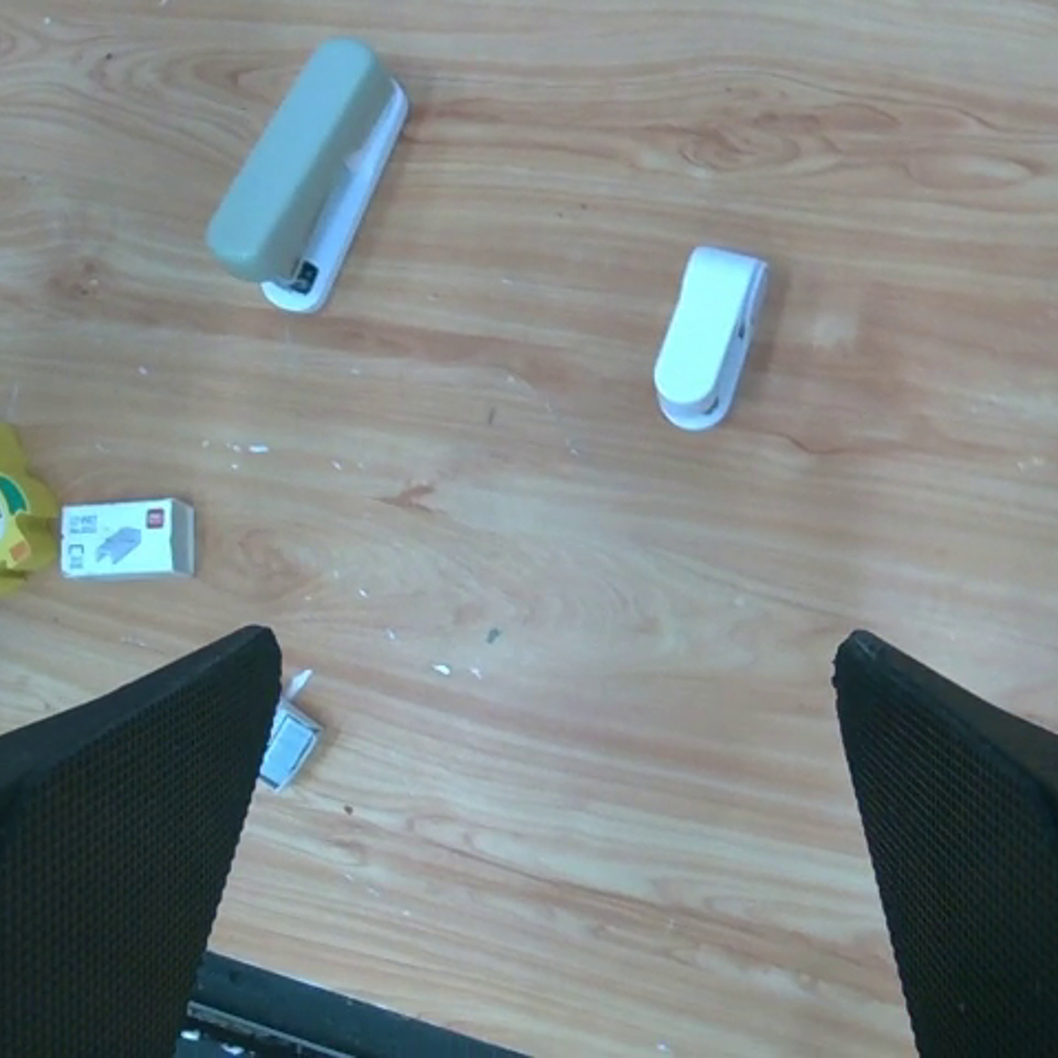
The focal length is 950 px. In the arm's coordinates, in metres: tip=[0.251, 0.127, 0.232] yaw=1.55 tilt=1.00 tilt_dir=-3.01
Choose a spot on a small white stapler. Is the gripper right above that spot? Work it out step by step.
Small white stapler: at (285, 225)
Going straight down, the gripper lands at: (708, 641)
Offset right in the picture ≈ -0.153 m
Offset up in the picture ≈ 0.157 m
Picture right, in the arm's axes = (cos(yaw), sin(yaw)) = (cos(1.55), sin(1.55)) = (0.021, 1.000)
Picture up, in the arm's axes = (-sin(yaw), cos(yaw)) = (-1.000, 0.021)
Move = offset right * picture right + offset up * picture up = -0.153 * (0.021, 1.000) + 0.157 * (-1.000, 0.021) = (-0.160, -0.150) m
Goal = tip + move = (0.251, 0.127) + (-0.160, -0.150) = (0.091, -0.023) m
Distance to move = sqrt((-0.160)^2 + (-0.150)^2) = 0.219 m
Lined up (within 0.02 m)? 0.219 >= 0.02, so no
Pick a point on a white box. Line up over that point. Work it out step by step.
White box: at (128, 538)
Going straight down, the gripper lands at: (708, 641)
Offset right in the picture ≈ -0.242 m
Offset up in the picture ≈ 0.042 m
Picture right, in the arm's axes = (cos(yaw), sin(yaw)) = (cos(1.55), sin(1.55)) = (0.021, 1.000)
Picture up, in the arm's axes = (-sin(yaw), cos(yaw)) = (-1.000, 0.021)
Move = offset right * picture right + offset up * picture up = -0.242 * (0.021, 1.000) + 0.042 * (-1.000, 0.021) = (-0.047, -0.241) m
Goal = tip + move = (0.251, 0.127) + (-0.047, -0.241) = (0.204, -0.114) m
Distance to move = sqrt((-0.047)^2 + (-0.241)^2) = 0.246 m
Lined up to begin with (within 0.02 m)? 0.246 >= 0.02, so no
